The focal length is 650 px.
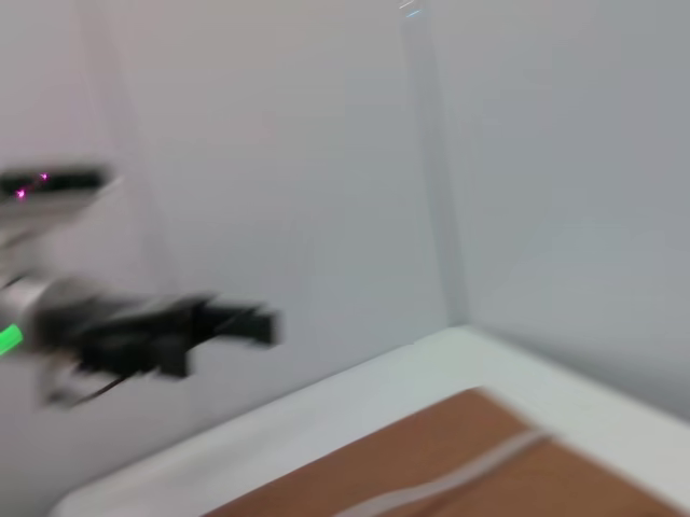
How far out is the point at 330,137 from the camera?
854 millimetres

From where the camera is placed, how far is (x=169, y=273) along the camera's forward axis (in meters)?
0.784

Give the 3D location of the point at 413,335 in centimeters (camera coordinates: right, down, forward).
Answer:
(8.9, 11.0, 95.1)

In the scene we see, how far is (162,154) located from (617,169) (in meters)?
0.494

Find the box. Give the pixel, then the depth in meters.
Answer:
(473, 462), 0.546 meters

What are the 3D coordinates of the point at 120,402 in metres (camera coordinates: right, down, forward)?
(-0.271, 0.167, 0.770)

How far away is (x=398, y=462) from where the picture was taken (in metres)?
0.578

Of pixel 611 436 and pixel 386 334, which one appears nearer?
pixel 611 436

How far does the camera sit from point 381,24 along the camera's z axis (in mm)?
864

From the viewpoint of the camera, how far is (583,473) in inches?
19.72

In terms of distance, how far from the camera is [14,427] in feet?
2.354

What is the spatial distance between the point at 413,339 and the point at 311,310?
0.554 feet

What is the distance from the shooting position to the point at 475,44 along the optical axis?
0.781 metres

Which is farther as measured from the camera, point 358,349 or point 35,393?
point 358,349

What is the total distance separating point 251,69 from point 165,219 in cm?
21.0

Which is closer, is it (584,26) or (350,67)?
(584,26)

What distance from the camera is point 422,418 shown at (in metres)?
0.652

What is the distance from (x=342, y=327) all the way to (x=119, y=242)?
0.313 meters
